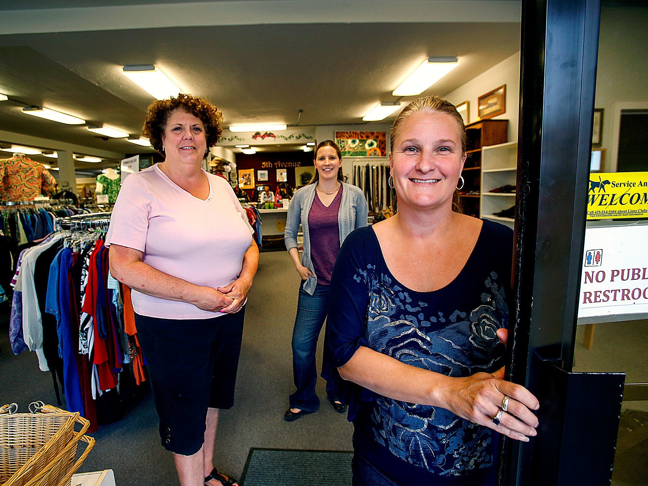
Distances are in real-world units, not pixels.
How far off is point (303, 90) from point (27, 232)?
14.8 feet

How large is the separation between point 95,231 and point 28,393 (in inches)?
60.2

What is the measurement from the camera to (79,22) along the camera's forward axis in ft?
10.5

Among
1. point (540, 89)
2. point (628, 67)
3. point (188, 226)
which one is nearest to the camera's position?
point (540, 89)

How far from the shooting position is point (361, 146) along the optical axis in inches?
358

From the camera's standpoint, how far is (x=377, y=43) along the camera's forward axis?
3.78 meters

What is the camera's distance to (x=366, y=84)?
541 centimetres

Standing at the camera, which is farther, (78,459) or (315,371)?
(315,371)

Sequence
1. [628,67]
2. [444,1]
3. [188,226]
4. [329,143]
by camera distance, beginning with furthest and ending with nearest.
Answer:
1. [444,1]
2. [329,143]
3. [188,226]
4. [628,67]

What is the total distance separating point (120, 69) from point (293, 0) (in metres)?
2.58

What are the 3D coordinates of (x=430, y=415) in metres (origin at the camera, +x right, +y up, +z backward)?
(0.27, -0.44, -0.85)

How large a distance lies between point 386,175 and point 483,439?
829 cm

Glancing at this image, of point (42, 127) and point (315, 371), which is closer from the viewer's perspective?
point (315, 371)

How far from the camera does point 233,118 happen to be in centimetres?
770

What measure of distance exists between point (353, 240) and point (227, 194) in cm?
89

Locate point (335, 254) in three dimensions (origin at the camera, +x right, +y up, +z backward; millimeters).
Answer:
(75, -80, -2212)

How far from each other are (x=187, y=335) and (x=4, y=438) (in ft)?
1.90

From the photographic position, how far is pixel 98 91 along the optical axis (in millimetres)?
5369

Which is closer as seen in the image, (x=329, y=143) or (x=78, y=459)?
(x=78, y=459)

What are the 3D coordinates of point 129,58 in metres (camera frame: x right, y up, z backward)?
(-2.29, 2.18, -3.94)

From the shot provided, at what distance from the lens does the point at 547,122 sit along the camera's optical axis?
38 cm

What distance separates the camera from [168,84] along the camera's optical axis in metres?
4.87

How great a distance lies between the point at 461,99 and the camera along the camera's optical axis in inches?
232
